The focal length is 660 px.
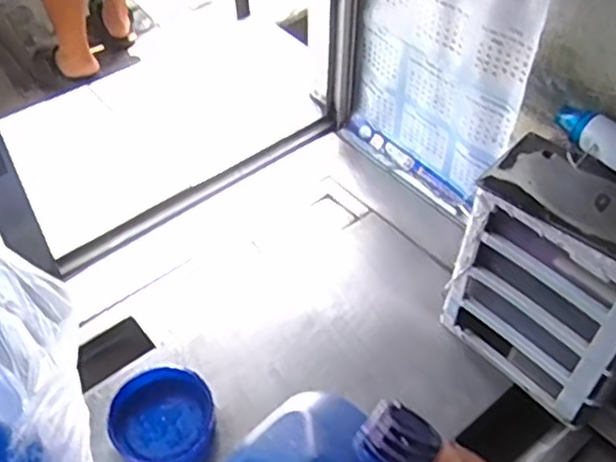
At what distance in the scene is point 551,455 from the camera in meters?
0.730

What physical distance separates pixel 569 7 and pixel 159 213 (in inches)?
24.86

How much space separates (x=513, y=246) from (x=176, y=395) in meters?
0.422

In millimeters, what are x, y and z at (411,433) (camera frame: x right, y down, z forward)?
(53, 103, 342)

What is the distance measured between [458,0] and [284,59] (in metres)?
0.464

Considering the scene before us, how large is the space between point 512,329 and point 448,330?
101 millimetres

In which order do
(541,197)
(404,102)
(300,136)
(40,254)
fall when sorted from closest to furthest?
(541,197), (40,254), (404,102), (300,136)

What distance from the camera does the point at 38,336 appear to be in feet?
1.792

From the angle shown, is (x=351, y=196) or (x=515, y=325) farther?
(x=351, y=196)

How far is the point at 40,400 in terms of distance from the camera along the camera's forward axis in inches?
17.32

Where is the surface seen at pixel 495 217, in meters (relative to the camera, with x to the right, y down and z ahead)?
(0.200, -0.015, 0.708)

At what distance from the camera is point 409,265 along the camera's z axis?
0.933 meters

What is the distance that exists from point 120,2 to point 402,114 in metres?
1.068

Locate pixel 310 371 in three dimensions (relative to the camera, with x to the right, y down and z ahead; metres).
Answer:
(0.003, 0.174, 0.830)

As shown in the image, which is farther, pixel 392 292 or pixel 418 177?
pixel 418 177

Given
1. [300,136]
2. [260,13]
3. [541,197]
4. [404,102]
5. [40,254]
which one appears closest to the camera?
[541,197]

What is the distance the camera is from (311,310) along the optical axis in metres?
0.887

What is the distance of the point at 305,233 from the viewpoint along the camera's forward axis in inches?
38.81

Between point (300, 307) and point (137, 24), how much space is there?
1341 millimetres

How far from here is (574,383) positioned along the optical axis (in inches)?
28.78

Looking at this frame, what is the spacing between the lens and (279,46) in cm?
124.6

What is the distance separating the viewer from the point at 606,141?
0.681m

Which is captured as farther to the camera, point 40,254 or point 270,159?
point 270,159
